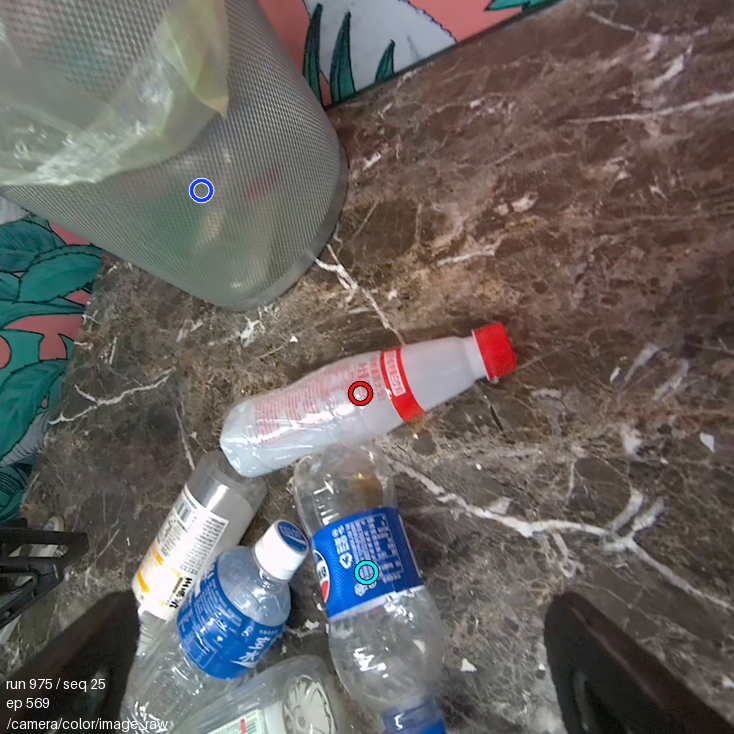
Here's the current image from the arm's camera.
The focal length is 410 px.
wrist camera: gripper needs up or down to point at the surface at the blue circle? up
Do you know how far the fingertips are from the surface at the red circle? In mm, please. 171
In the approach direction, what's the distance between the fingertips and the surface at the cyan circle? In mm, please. 89
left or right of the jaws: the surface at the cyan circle right
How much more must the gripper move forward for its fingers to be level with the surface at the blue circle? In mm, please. 261
